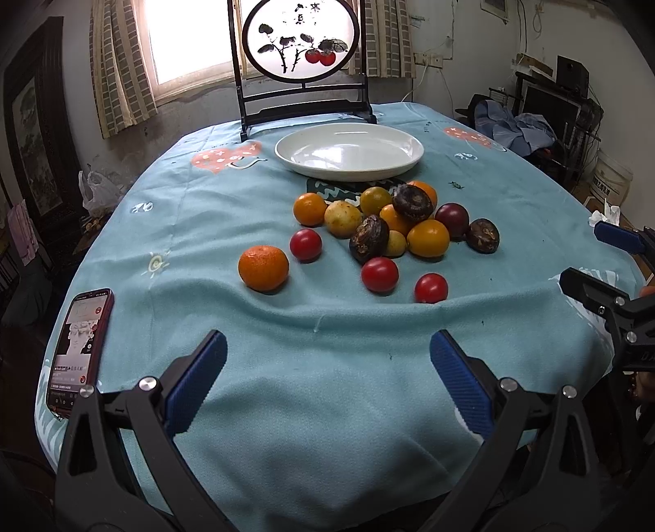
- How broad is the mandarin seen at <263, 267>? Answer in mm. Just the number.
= 45
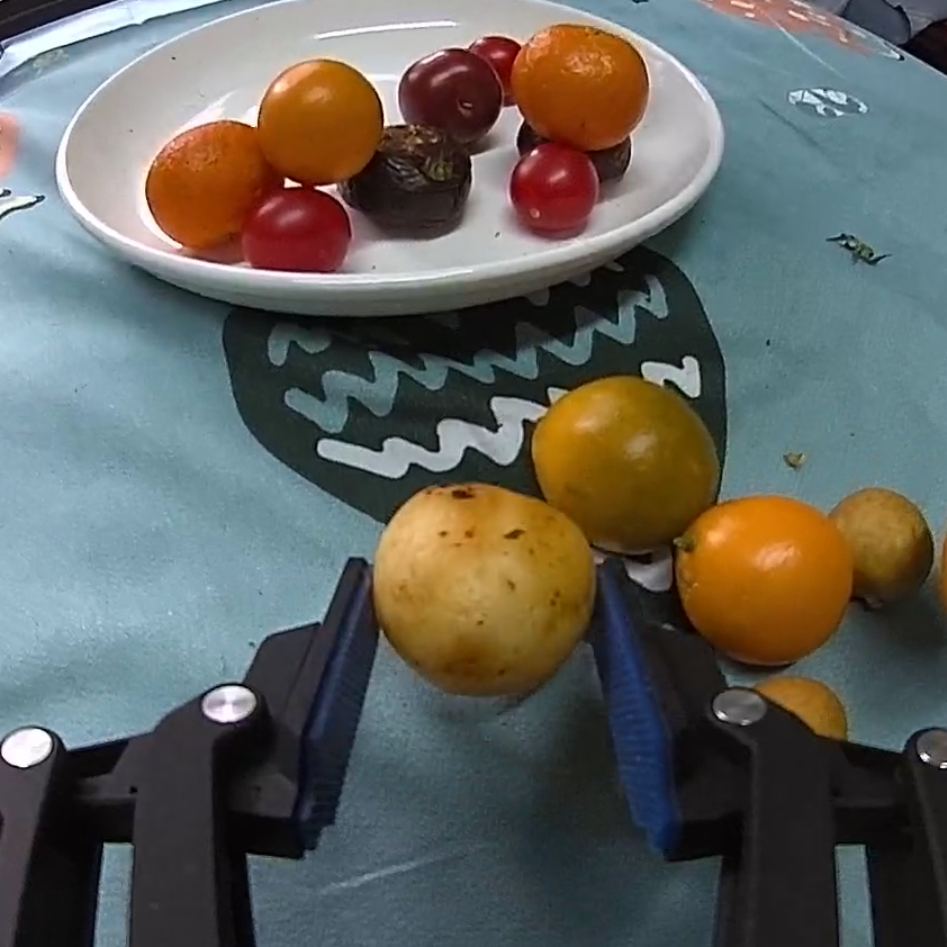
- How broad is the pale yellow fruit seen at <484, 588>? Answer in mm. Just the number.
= 37
